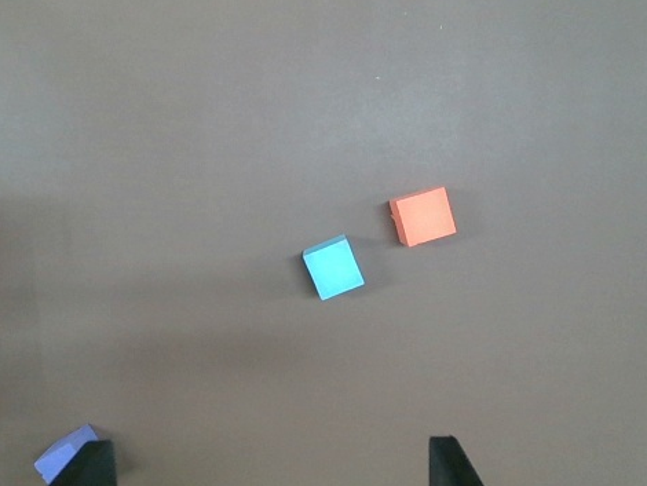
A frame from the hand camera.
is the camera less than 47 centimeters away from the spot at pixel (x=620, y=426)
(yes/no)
No
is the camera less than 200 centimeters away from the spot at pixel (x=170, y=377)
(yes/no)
Yes
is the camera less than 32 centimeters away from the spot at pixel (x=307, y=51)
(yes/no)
No
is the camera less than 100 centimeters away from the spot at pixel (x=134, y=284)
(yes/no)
Yes
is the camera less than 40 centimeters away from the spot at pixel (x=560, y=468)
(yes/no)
No
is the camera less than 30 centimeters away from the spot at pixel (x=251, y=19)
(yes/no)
No
